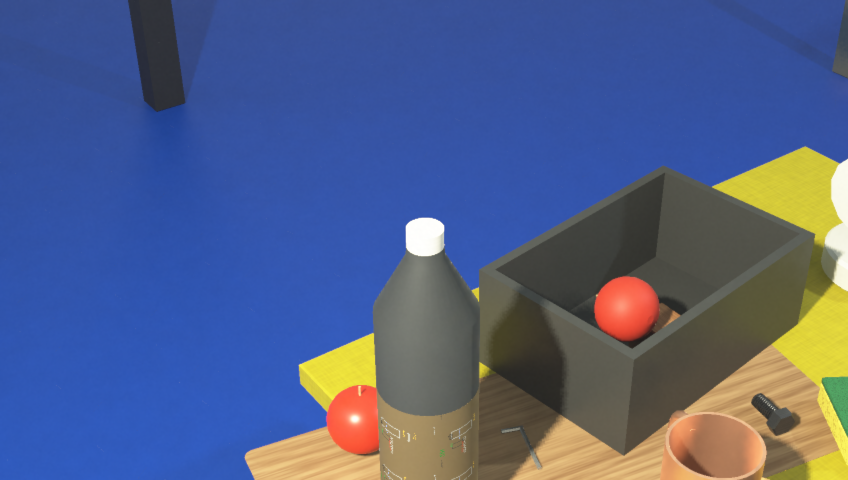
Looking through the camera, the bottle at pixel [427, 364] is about 968 mm away.
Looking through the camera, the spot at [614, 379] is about 1141 mm away.
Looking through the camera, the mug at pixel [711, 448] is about 1092 mm away.
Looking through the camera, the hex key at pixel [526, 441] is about 1190 mm away.
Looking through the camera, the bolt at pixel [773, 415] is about 1189 mm away.
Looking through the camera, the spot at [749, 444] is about 1061 mm away.
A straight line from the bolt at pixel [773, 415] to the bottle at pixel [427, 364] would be 411 mm long.
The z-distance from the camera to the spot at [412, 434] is 1013 mm.
